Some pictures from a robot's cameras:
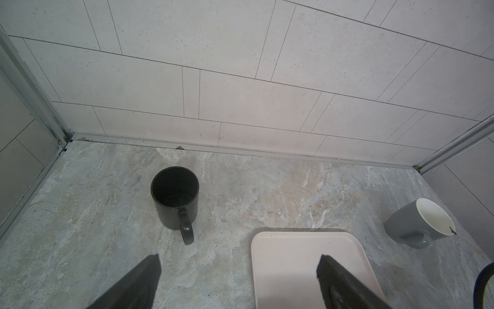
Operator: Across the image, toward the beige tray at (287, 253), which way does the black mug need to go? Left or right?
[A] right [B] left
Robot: [A]
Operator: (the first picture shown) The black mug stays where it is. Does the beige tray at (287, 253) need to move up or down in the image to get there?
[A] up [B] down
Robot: [A]
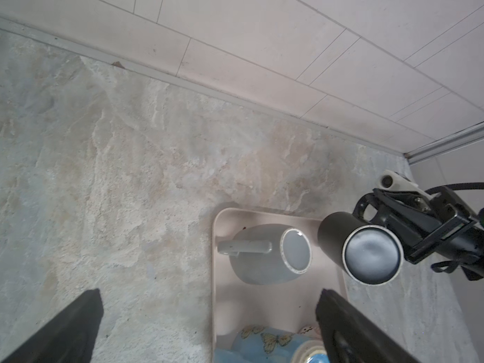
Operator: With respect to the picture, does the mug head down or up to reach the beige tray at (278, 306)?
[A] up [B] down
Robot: [B]
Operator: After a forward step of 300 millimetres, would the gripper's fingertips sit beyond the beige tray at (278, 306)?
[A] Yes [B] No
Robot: [A]
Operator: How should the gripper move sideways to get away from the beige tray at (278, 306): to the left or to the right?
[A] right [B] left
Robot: [B]
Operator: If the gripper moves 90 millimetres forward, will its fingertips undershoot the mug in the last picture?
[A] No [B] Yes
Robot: [B]
